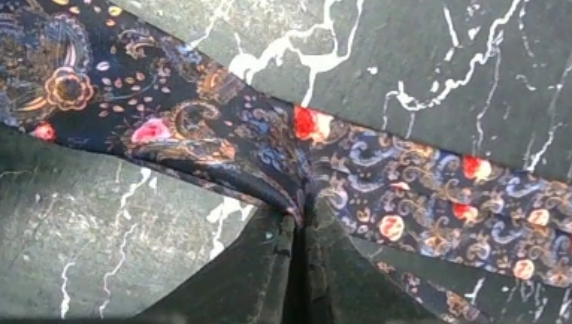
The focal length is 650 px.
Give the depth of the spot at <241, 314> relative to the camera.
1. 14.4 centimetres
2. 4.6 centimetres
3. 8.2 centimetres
3. 8.2 centimetres
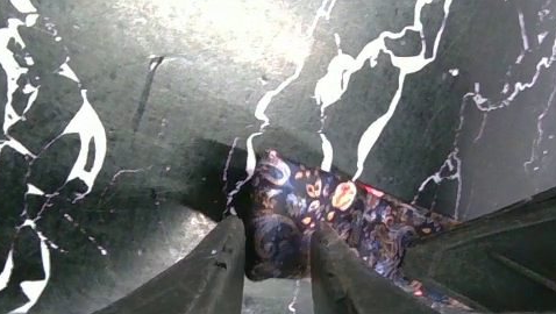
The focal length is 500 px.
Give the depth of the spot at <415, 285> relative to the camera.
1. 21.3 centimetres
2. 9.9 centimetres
1. 21.3 centimetres
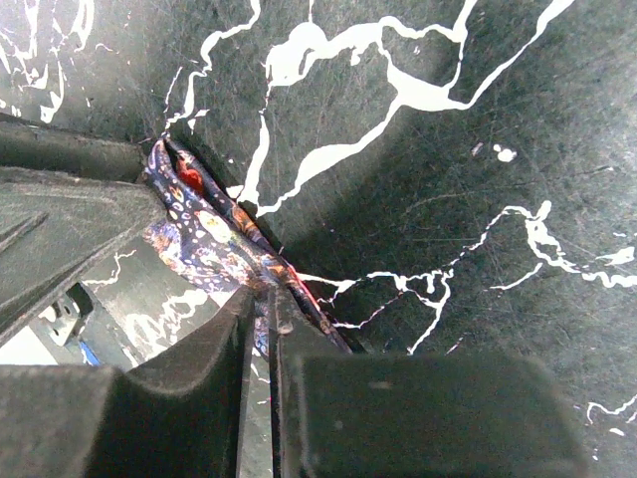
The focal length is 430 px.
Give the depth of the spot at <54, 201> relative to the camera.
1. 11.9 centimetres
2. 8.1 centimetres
1. 11.9 centimetres
